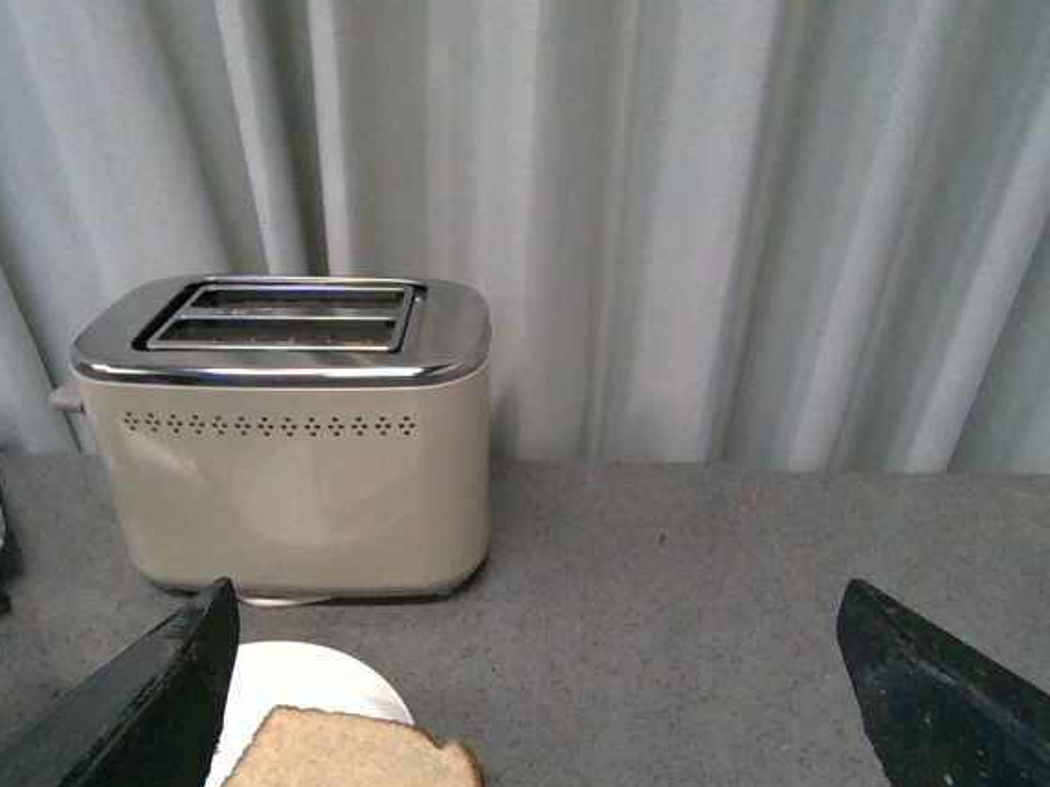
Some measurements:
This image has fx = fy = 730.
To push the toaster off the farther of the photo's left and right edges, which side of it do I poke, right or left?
left
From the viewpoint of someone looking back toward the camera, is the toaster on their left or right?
right
